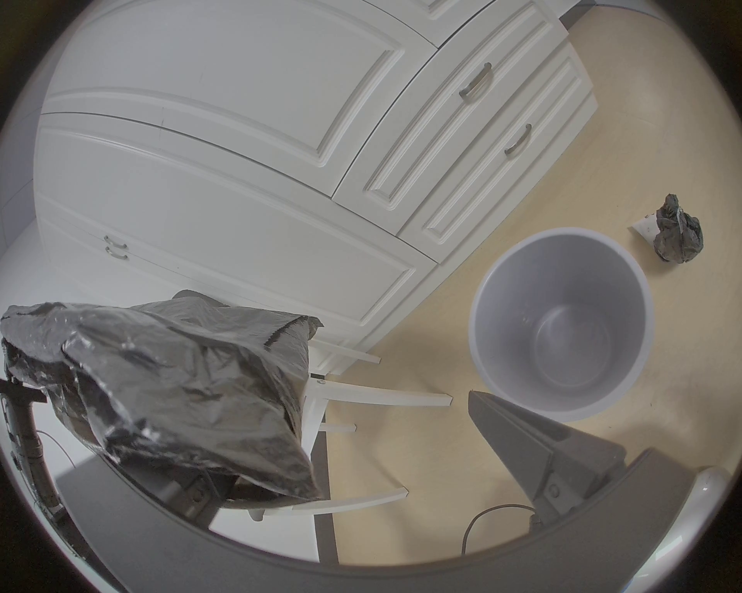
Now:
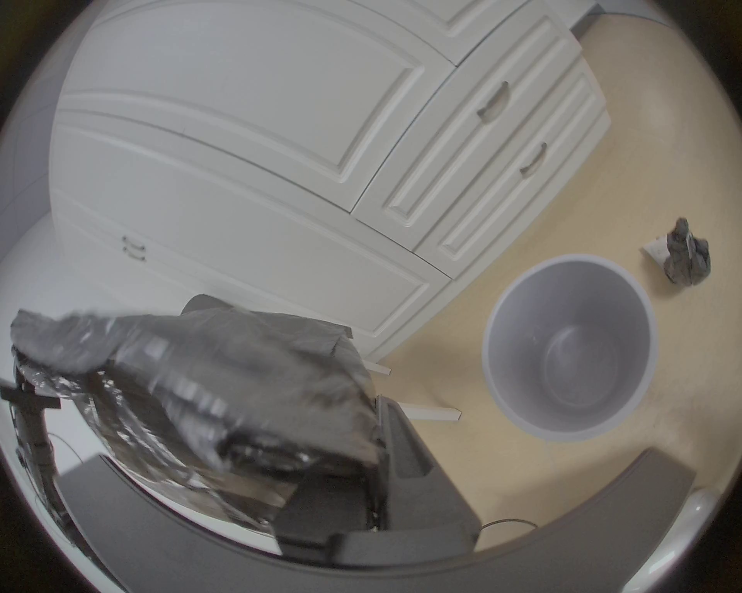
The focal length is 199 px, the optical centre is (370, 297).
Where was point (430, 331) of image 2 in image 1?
[419, 318]
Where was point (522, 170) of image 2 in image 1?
[506, 152]
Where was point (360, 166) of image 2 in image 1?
[339, 150]
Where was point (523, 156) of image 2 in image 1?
[508, 137]
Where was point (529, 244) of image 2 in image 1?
[515, 226]
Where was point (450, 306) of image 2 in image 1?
[438, 291]
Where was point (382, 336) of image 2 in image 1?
[370, 325]
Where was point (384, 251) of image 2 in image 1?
[367, 237]
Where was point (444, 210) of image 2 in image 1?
[427, 193]
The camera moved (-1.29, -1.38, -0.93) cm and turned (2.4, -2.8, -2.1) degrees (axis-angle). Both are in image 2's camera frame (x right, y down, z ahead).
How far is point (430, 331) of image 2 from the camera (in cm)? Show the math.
Match in image 1: (419, 318)
Lens distortion: small
Without the rotation = (419, 318) rotated by (-2.4, 2.8, 2.1) degrees = (429, 329)
Shift in y = 329 − 331 = -2 px, too small to triangulate
Depth by eye ≈ 70.3 cm
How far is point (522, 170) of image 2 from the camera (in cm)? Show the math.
Match in image 1: (506, 152)
Lens distortion: too large to triangulate
Depth by eye ≈ 37.1 cm
